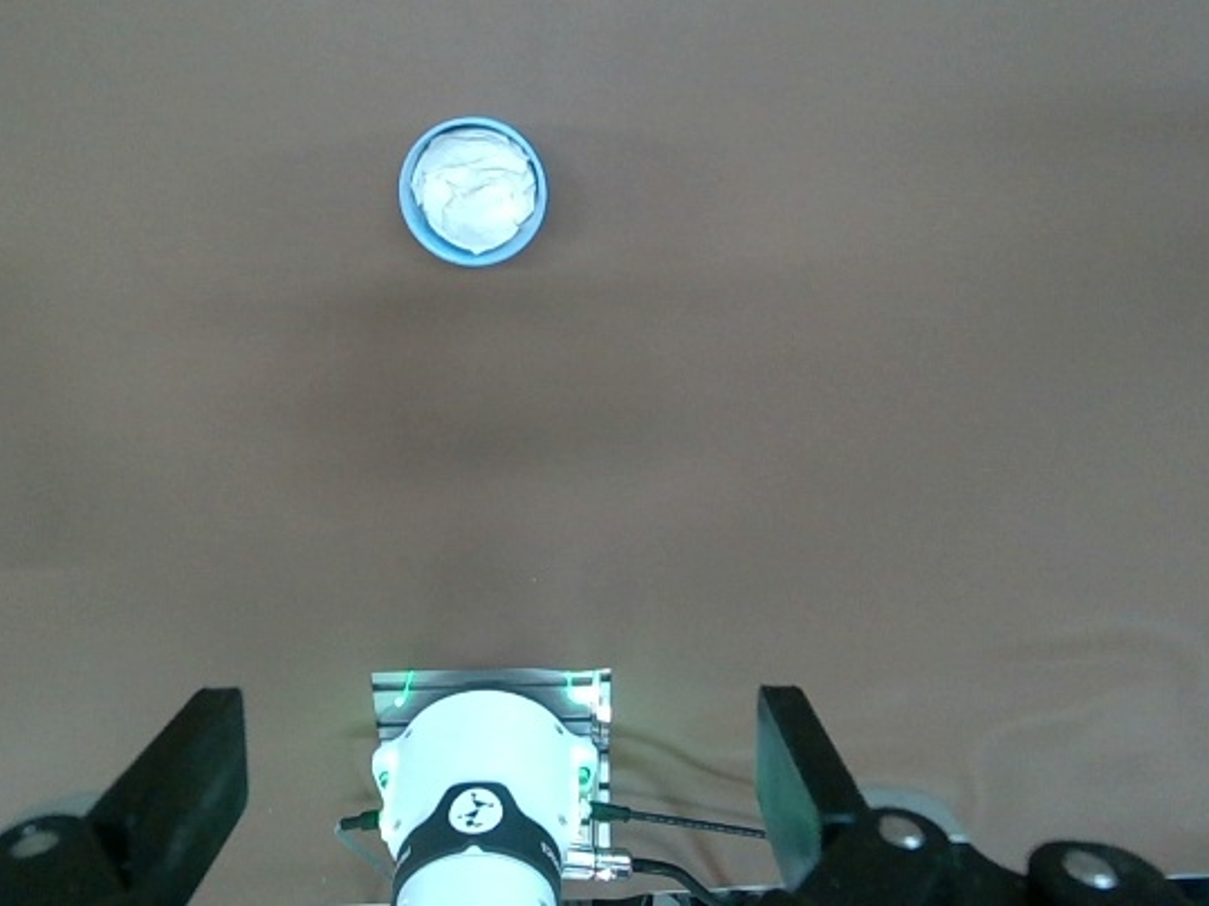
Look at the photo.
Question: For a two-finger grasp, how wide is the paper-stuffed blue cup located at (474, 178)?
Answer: roughly 3.2 in

